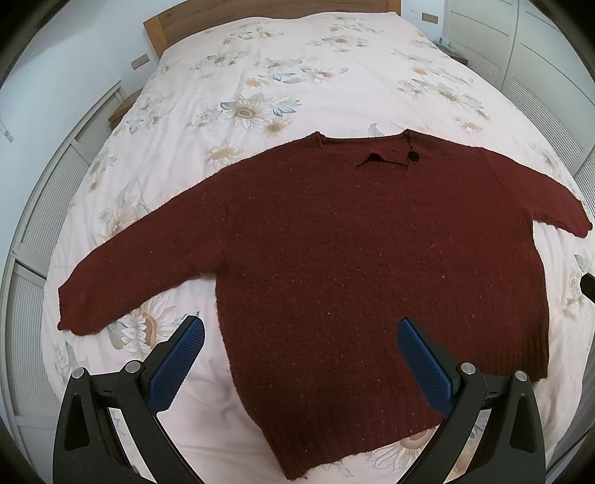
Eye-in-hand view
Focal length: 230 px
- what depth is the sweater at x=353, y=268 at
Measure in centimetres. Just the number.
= 25.0
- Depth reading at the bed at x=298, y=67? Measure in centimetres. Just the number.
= 51.3
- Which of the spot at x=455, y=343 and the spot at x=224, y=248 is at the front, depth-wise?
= spot at x=455, y=343
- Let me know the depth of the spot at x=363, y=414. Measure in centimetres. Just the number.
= 17.9
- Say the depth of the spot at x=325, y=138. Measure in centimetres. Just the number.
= 33.6
